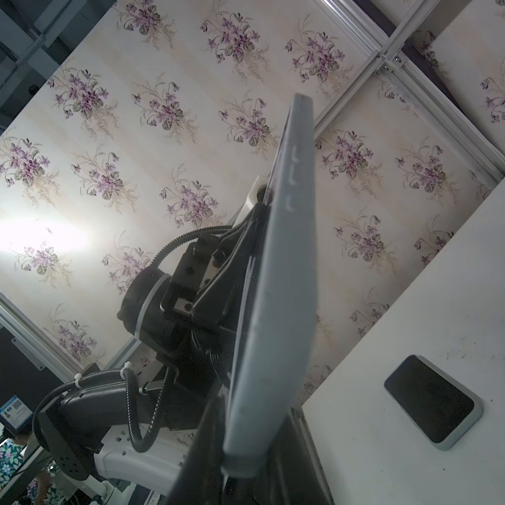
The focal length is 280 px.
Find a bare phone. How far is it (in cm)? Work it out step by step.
Position in the image: (443, 407)
Edges: (399, 366), (466, 431)
Size in pixels = sqrt((466 - 399)^2 + (431 - 366)^2) = 93 px
True size: about 13.4 cm
Distance from the camera = focal length * true size / size in pixels = 280 * 13.4 / 93 = 40.3 cm
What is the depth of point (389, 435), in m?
0.42
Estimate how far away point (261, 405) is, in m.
0.06
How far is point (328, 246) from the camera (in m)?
0.71
